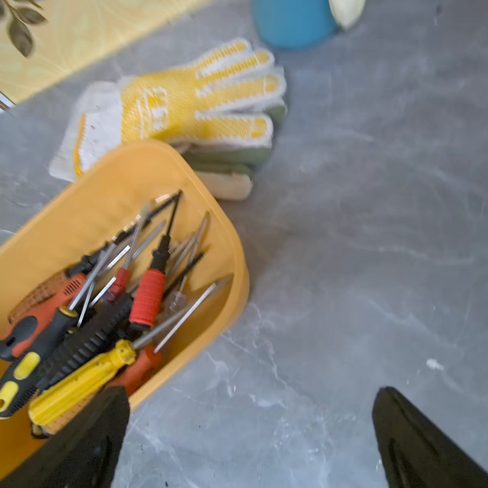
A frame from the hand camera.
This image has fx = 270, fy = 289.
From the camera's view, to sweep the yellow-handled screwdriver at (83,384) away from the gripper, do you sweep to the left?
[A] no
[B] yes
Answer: B
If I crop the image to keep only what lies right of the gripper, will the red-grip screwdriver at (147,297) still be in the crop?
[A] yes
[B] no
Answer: B
